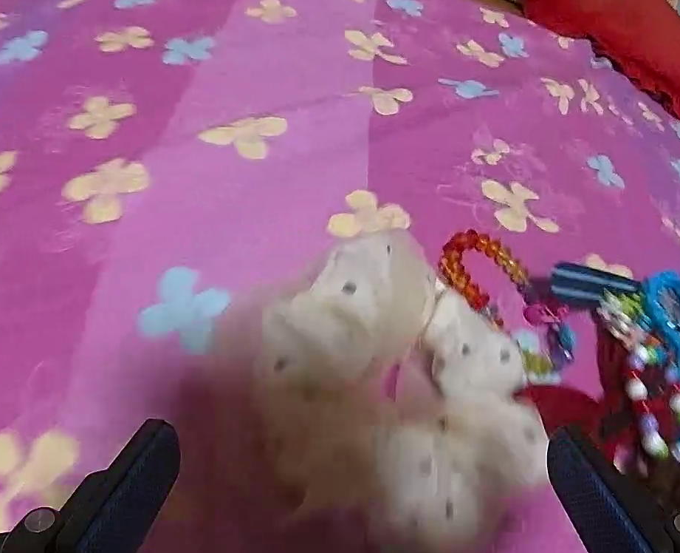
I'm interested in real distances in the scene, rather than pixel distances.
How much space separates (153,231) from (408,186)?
0.431ft

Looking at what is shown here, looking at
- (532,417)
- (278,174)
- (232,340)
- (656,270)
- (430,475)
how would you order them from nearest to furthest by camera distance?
(430,475)
(532,417)
(232,340)
(278,174)
(656,270)

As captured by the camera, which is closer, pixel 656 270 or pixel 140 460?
pixel 140 460

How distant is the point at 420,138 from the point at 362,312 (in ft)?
0.502

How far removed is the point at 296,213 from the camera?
21.2 centimetres

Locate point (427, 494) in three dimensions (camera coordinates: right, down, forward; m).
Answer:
(0.027, 0.067, 0.126)

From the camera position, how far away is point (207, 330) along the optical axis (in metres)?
0.172

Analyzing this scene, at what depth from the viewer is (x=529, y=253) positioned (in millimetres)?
233

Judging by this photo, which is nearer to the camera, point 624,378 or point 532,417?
point 532,417

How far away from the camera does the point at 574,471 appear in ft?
0.293

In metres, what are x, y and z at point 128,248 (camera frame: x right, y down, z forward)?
(-0.093, -0.013, 0.184)

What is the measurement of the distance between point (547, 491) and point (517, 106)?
0.275m

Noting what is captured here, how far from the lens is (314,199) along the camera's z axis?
21.9cm

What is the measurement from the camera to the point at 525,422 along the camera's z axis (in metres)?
0.147

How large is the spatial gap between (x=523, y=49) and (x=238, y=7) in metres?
0.270

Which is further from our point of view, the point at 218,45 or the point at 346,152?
the point at 218,45

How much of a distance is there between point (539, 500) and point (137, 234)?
0.209 meters

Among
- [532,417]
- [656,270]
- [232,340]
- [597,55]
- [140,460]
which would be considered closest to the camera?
[140,460]

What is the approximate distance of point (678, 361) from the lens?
203 millimetres

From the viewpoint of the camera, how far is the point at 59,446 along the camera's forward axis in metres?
0.134

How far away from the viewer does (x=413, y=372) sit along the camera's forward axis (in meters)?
0.148

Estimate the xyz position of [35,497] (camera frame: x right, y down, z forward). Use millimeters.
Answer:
(-111, 76, 122)
